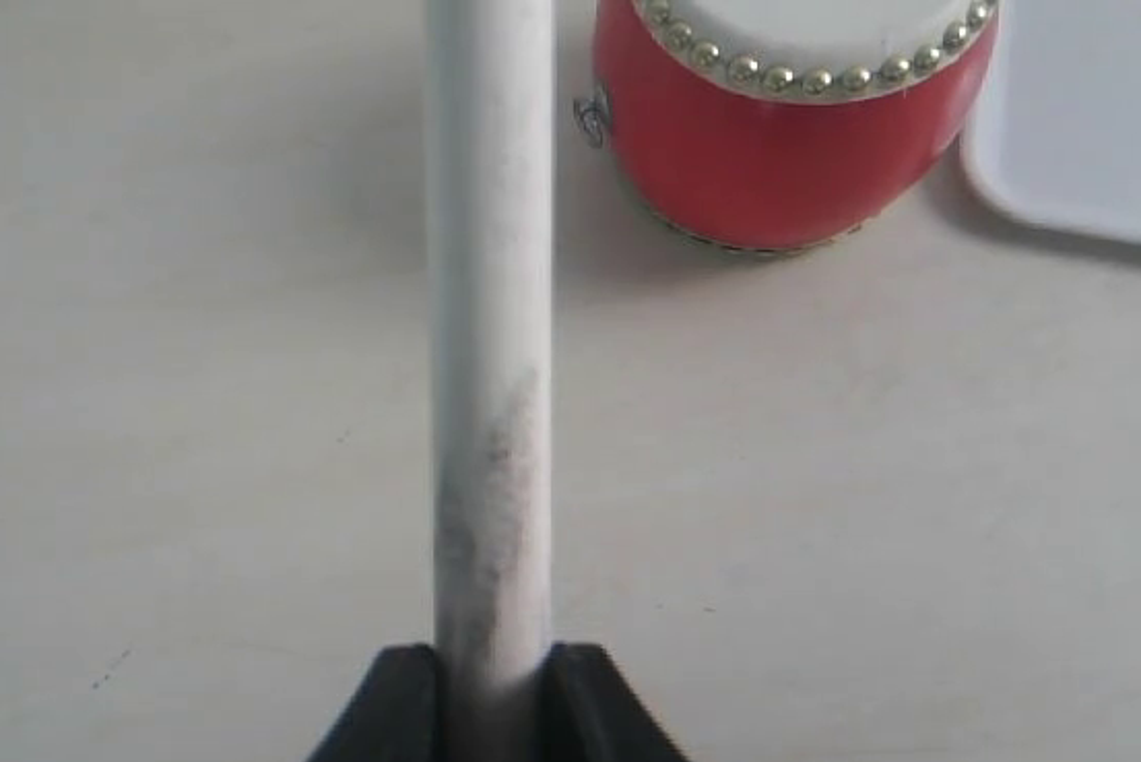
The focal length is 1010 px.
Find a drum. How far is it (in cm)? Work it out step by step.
Location: (785, 143)
Edges: (580, 125), (962, 125)
Span in the image = 962 - 580 = 382 px
Physical span ≈ 13.4 cm
Distance from the camera = focal length × physical span / span in the image = 1010 × 13.4 / 382 = 35.4 cm
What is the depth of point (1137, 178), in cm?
40.1
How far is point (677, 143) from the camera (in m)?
0.352
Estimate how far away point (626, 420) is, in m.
0.381
